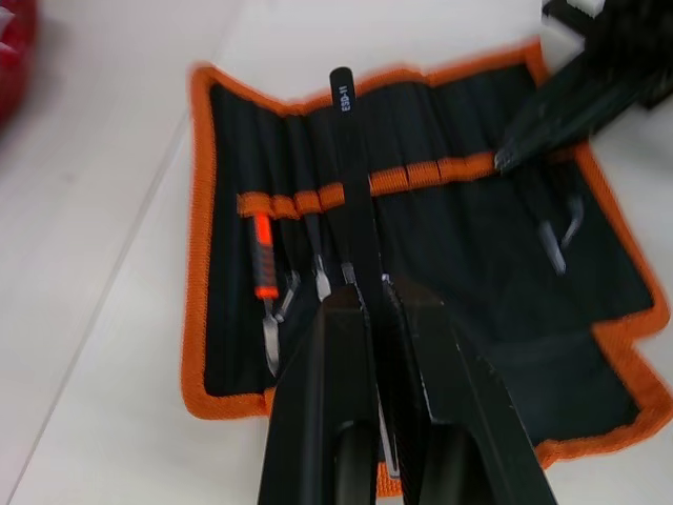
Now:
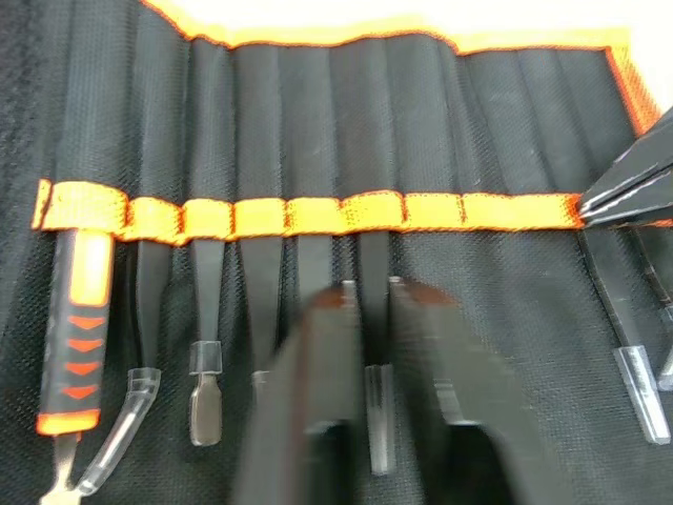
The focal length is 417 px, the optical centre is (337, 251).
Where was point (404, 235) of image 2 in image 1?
[411, 192]
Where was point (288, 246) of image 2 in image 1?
[349, 207]
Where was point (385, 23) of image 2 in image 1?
[383, 79]
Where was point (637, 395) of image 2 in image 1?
[549, 250]
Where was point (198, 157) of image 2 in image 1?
[297, 173]
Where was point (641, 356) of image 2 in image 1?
[555, 228]
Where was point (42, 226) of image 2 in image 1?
[239, 213]
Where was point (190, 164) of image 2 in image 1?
[294, 177]
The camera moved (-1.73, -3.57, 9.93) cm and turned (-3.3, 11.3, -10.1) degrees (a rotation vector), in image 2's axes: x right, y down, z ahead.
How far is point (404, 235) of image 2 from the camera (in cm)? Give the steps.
In image 1: (411, 192)
Lens distortion: small
Corrected for the turn = (411, 192) rotated by (3.3, -11.3, 10.1) degrees = (340, 175)
Disparity in x = 340 - 404 = -64 px
Pixels from centre = 340 - 337 = 3 px
Depth = (focal length × move right - pixels from centre × move ahead) / disparity = (417 × (-1.73) - 3 × 9.93) / (-64) = (-721.41 - 29.79) / (-64) = -751.2 / (-64) = 11.7 cm
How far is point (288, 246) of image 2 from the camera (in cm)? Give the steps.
In image 1: (349, 207)
Lens distortion: small
Corrected for the turn = (349, 207) rotated by (3.3, -11.3, 10.1) degrees = (276, 177)
Disparity in y = 177 - 246 = -69 px
Pixels from centre = 177 - 251 = -74 px
Depth = (focal length × move down - pixels from centre × move ahead) / disparity = (417 × (-3.57) - (-74) × 9.93) / (-69) = (-1488.69 - (-734.82)) / (-69) = -753.87 / (-69) = 10.9 cm
